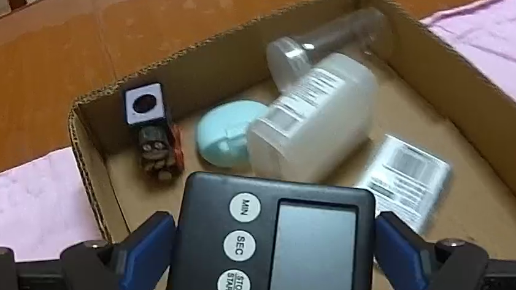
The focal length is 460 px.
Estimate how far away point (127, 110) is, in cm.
29.2
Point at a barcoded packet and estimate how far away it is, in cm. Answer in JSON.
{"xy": [410, 182], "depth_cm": 28.3}
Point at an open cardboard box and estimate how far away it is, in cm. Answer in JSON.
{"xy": [496, 121], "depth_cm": 28.1}
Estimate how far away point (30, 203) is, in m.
0.316
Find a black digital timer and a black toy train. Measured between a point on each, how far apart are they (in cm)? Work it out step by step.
Black digital timer: at (272, 259), depth ≈ 14.1 cm
Black toy train: at (156, 142), depth ≈ 28.5 cm
Offset in the image plane ≈ 8.0 cm
Depth offset = 28.5 − 14.1 = 14.4 cm
Total distance = √(offset in the image plane² + depth offset²) = √(8.0² + 14.4²) = 16.5 cm
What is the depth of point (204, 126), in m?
0.316
